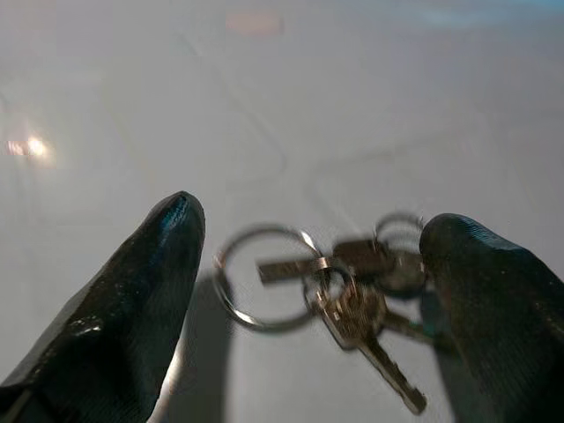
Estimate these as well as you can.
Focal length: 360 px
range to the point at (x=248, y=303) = 12 cm
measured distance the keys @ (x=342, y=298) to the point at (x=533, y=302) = 6 cm
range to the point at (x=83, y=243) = 13 cm
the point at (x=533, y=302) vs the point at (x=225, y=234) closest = the point at (x=533, y=302)
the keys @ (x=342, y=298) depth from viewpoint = 12 cm
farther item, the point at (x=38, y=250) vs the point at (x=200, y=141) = the point at (x=200, y=141)
